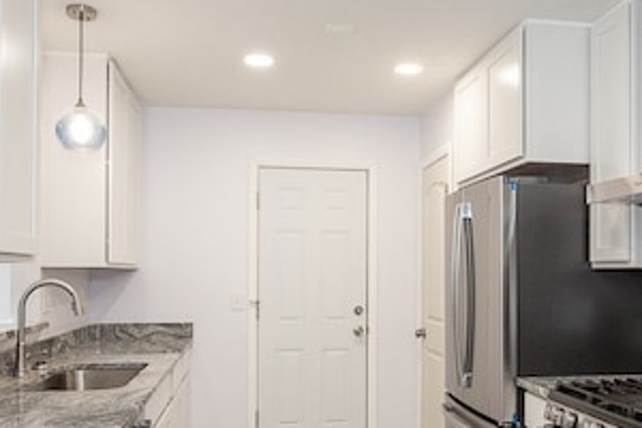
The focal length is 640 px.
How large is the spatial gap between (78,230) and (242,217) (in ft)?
4.26

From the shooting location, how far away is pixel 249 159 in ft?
14.5

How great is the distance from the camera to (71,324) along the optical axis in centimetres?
375

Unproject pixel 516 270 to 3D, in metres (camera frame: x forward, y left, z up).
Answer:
(2.68, -0.84, -0.25)

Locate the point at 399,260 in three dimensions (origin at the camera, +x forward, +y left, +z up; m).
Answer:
(4.46, -0.56, -0.33)

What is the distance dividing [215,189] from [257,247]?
0.48 m

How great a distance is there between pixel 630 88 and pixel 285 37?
5.02 feet

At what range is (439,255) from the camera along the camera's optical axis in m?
4.01

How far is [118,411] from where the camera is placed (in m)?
2.01

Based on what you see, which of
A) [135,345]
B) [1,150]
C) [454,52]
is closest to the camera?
[1,150]

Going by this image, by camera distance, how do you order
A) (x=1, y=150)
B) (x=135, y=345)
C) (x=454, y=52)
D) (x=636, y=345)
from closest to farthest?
1. (x=1, y=150)
2. (x=636, y=345)
3. (x=454, y=52)
4. (x=135, y=345)

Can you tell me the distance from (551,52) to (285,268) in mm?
2289

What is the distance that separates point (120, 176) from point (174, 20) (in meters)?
1.08

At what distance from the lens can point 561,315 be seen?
270cm

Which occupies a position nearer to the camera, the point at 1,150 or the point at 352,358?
the point at 1,150

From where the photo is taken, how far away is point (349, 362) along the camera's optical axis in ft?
14.4

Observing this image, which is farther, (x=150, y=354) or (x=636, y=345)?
(x=150, y=354)

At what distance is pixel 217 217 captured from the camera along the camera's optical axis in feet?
14.3

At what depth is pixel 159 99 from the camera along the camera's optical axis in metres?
4.22

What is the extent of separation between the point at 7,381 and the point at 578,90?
273 centimetres

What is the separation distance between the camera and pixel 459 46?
318 cm

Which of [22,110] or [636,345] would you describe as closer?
[22,110]

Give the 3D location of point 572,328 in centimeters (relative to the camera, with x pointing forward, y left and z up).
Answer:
(271, -110, -51)
